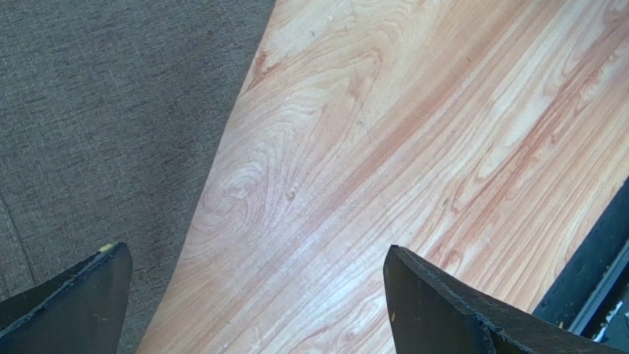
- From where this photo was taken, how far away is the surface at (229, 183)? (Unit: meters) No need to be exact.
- Approximately 0.25 m.
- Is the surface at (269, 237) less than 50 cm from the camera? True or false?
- True.
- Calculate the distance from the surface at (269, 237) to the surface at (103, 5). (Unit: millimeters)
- Approximately 141 mm.
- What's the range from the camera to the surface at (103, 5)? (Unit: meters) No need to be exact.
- Approximately 0.24 m.
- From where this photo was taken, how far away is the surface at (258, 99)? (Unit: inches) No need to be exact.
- Approximately 10 in.
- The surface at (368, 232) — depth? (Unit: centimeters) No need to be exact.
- Approximately 27 cm.
